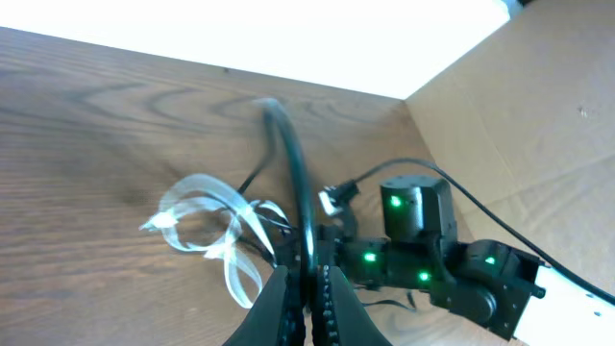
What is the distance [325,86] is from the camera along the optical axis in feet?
2.559

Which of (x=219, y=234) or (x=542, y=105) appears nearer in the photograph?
(x=219, y=234)

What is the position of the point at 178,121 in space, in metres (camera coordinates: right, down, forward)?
(-0.204, -0.080, 0.483)

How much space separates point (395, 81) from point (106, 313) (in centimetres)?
84.6

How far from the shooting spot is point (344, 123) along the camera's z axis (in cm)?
75.5

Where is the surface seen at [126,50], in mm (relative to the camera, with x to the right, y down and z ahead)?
(-287, -192, 483)

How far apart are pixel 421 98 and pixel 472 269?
2.605ft

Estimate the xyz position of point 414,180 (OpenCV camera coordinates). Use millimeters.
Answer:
(111, 7, 330)

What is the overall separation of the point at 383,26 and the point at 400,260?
523 millimetres

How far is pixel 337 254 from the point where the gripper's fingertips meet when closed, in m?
0.273

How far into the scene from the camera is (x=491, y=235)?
857 millimetres

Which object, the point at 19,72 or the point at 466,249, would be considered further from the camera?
the point at 19,72

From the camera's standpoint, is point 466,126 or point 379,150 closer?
point 379,150

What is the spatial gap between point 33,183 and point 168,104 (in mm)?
207

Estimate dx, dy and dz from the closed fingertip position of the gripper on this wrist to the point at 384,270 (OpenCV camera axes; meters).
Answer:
(0.082, 0.072, 0.244)

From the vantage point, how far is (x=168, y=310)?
1.186 feet

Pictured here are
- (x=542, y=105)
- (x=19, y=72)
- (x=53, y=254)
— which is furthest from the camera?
(x=542, y=105)

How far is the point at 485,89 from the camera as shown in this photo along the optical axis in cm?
85.0

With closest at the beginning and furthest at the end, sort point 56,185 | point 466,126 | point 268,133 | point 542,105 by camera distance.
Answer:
point 56,185 < point 268,133 < point 542,105 < point 466,126

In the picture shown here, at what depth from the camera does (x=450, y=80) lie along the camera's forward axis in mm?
921

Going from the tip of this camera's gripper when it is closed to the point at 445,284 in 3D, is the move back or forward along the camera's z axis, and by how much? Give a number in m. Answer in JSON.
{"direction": "forward", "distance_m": 0.212}

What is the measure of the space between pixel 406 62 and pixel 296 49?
0.352 metres

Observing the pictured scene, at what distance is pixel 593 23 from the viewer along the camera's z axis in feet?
2.245

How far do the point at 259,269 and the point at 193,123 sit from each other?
251 mm

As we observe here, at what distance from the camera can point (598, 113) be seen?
684 mm

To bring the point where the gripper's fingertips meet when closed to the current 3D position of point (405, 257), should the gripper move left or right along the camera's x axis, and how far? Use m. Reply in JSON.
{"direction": "right", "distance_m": 0.102}

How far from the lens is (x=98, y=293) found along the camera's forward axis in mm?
330
